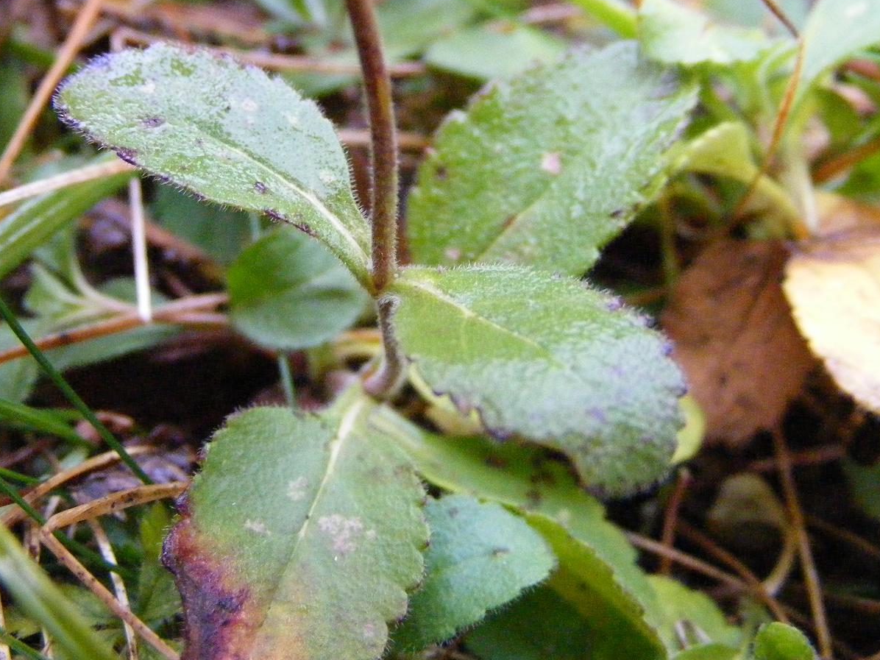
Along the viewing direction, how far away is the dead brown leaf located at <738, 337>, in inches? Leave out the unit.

3.6

